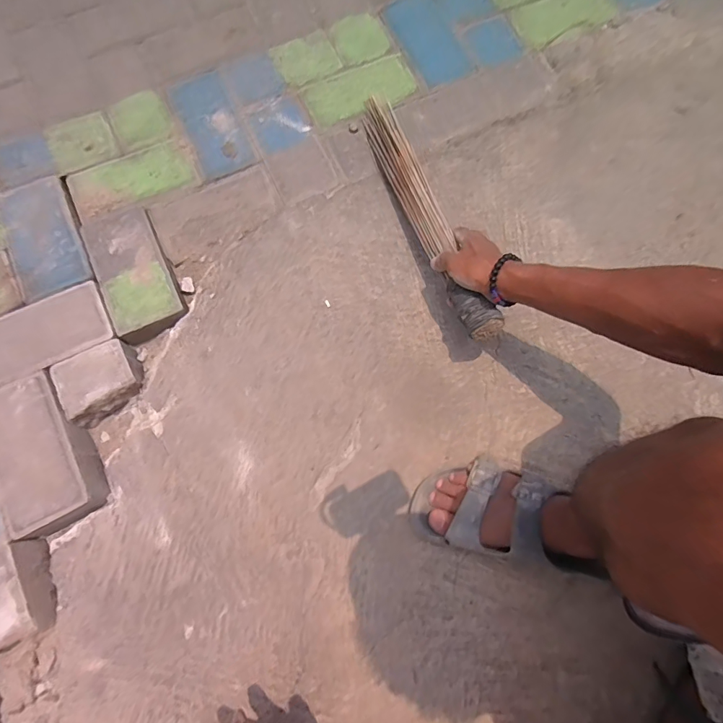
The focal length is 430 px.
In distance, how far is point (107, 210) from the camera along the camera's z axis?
69.4 centimetres

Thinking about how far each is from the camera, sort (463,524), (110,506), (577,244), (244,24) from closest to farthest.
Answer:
(463,524)
(110,506)
(577,244)
(244,24)

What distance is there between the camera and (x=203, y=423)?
23.89 inches

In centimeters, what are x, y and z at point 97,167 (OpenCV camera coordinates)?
(-43.2, -31.9, 70.6)

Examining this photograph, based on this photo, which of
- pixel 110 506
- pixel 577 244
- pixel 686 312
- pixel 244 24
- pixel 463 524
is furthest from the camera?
pixel 244 24

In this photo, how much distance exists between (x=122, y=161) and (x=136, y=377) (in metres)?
0.367

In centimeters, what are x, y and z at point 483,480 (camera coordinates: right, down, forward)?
(15.1, 14.7, 53.3)

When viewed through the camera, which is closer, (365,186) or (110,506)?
(110,506)

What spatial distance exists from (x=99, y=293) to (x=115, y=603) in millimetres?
429

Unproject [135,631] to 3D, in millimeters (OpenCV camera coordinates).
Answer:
(-282, 336, 538)

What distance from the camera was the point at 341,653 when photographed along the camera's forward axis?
1.716ft

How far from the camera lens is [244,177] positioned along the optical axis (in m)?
0.716

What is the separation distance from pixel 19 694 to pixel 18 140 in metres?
0.811

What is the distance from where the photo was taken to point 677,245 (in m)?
0.667

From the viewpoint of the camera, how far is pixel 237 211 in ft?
2.327

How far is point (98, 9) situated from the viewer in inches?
29.50

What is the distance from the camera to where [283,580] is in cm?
55.2

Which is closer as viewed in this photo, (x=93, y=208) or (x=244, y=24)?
(x=93, y=208)

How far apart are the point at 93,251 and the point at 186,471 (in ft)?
1.216

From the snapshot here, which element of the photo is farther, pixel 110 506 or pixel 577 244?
pixel 577 244

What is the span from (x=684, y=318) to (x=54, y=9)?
3.492 feet

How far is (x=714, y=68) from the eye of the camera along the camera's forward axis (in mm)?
741

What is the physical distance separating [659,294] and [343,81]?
643 millimetres
